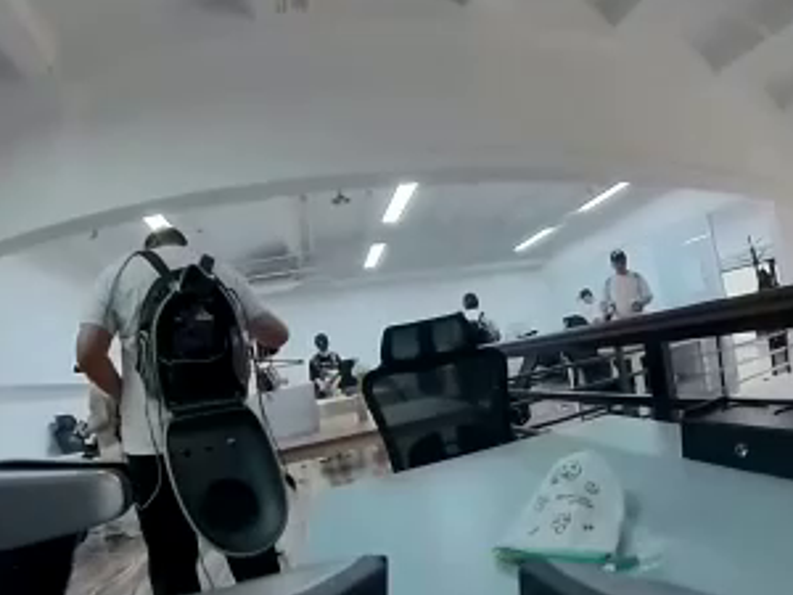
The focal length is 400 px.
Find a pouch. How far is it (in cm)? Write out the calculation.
Location: (569, 506)
Edges: (526, 504), (627, 509)
Span in the image = √((627 − 526)² + (509 − 504)²) = 101 px
Real span ≈ 12.6 cm
Depth = focal length × real span ÷ span in the image = 400 × 12.6 ÷ 101 = 49.9 cm
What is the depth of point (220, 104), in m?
1.99
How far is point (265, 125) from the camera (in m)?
2.08
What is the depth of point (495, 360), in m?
1.43
